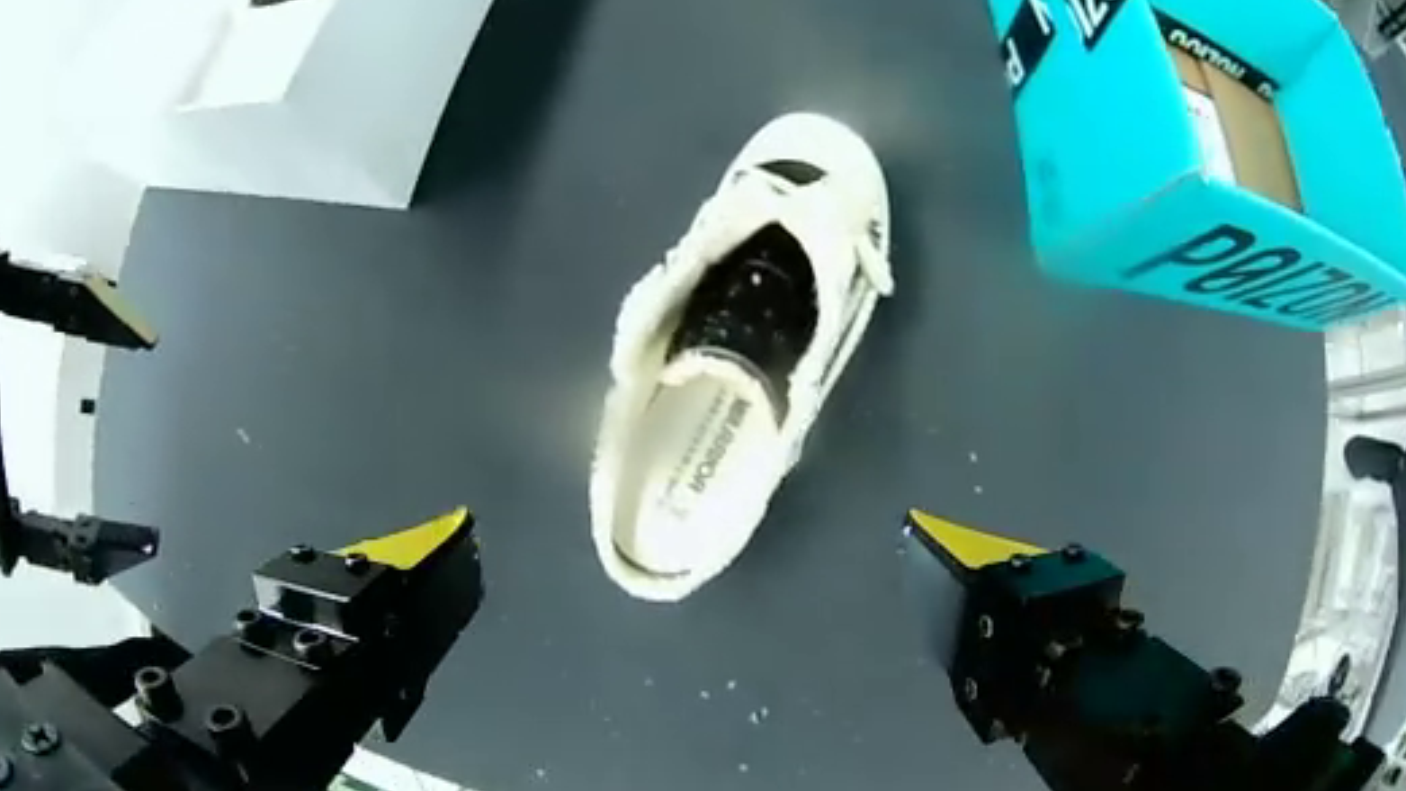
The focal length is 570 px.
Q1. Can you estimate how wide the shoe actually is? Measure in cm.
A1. Around 8cm, I'd say.

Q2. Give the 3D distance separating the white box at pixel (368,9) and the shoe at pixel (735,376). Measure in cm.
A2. Roughly 27cm in a straight line.

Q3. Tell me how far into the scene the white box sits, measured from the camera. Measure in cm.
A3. I'd estimate 24cm.

